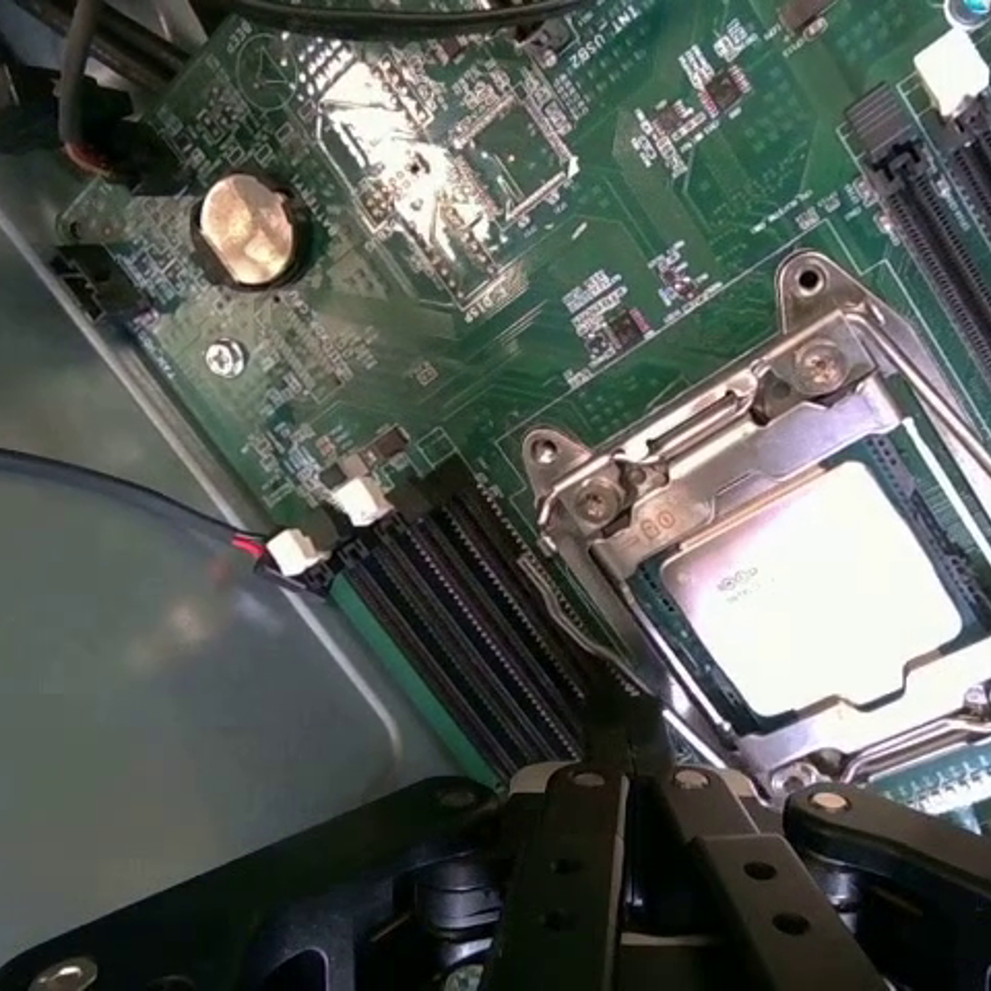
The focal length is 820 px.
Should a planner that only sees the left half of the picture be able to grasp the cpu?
no
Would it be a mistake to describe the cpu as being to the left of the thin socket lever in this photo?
yes
